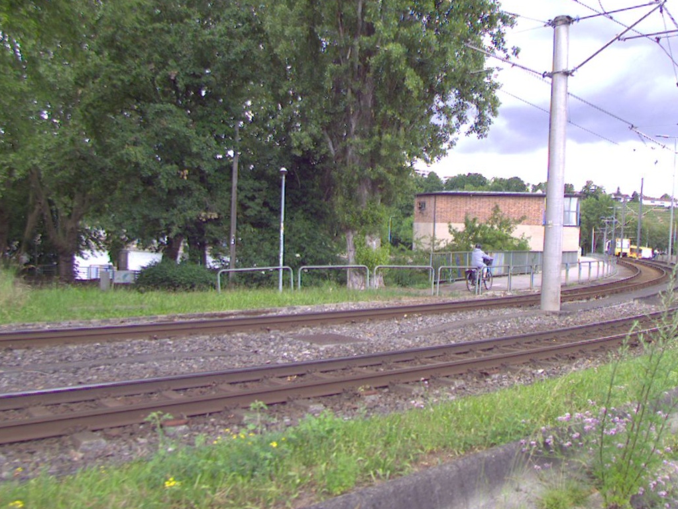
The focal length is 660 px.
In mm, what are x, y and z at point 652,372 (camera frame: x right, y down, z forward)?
(3106, 1123, 6384)

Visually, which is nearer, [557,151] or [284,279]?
[557,151]

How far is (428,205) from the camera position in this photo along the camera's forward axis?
184 feet

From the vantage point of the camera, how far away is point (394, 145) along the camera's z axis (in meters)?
20.2

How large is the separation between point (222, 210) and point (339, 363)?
17.0 meters

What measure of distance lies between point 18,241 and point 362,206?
43012 mm

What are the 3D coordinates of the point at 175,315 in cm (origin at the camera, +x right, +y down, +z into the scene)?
(-322, 117, 1312)

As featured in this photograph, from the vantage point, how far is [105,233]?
22227 millimetres

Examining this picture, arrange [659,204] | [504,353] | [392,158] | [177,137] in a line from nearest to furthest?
[504,353] < [392,158] < [177,137] < [659,204]

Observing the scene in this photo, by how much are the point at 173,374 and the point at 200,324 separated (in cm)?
484

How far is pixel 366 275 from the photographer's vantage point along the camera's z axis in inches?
856

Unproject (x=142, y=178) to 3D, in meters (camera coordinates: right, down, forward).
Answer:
(-6.94, -2.57, 23.57)

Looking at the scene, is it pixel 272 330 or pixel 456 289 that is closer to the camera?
pixel 272 330

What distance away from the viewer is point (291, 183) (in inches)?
1022

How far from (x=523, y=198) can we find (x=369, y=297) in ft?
128

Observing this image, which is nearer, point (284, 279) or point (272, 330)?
point (272, 330)

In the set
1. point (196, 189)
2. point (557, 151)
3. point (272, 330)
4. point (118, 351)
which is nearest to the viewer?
point (118, 351)

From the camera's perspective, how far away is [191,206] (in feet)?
72.4

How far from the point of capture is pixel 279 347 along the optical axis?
9726 millimetres

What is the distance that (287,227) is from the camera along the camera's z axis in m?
24.7

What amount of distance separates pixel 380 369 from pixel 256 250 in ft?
54.4

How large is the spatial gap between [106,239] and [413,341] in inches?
747

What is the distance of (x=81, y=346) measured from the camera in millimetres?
8779
